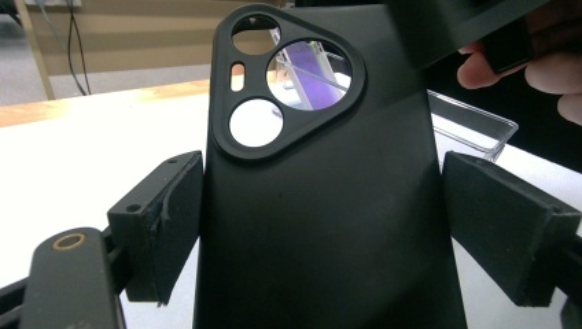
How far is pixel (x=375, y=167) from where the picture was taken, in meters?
About 0.094 meters.
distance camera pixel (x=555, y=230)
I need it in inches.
About 2.5 inches.
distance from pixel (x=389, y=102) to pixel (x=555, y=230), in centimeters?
About 5.6 centimeters.
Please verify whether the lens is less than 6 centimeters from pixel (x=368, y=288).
No.
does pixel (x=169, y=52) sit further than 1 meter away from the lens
Yes.
